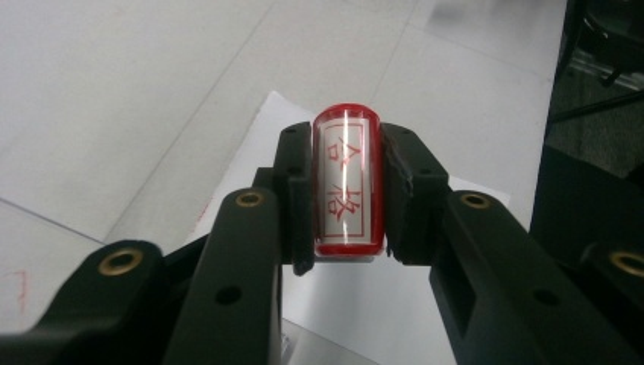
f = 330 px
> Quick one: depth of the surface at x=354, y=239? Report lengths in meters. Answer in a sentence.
Relative to the camera, the surface at x=354, y=239 sits at a depth of 0.098 metres.
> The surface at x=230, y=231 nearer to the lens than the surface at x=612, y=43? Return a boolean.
True
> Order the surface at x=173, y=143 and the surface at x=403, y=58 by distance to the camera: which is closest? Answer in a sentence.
From the camera's viewpoint, the closer of the surface at x=173, y=143 and the surface at x=403, y=58 is the surface at x=173, y=143.
